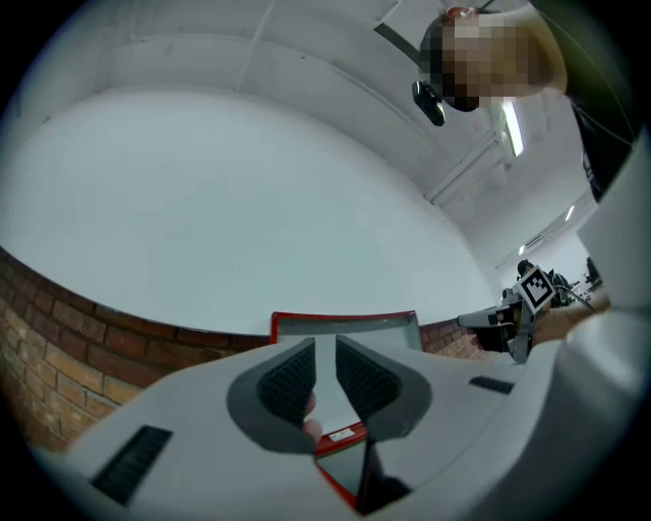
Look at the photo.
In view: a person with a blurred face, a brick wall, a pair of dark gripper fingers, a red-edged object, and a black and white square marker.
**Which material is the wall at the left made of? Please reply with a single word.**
Brick

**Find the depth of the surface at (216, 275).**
about 220 mm

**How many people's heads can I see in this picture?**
There is one head visible, at the top right.

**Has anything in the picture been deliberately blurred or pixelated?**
Yes, the person's face has been pixelated.

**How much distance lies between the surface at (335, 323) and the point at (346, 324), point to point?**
about 26 mm

